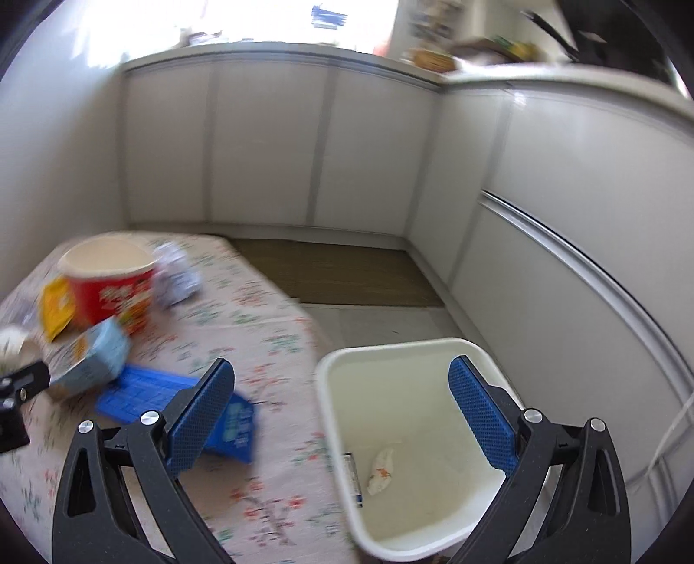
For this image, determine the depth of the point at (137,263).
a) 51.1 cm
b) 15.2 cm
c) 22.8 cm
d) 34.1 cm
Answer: c)
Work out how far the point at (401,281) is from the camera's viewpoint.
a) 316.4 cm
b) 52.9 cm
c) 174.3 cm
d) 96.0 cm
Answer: d)
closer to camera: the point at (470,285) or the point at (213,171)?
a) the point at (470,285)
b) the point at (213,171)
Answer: a)
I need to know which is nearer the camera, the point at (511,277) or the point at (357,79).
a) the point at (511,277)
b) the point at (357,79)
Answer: a)
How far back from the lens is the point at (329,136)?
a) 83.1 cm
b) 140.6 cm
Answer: a)
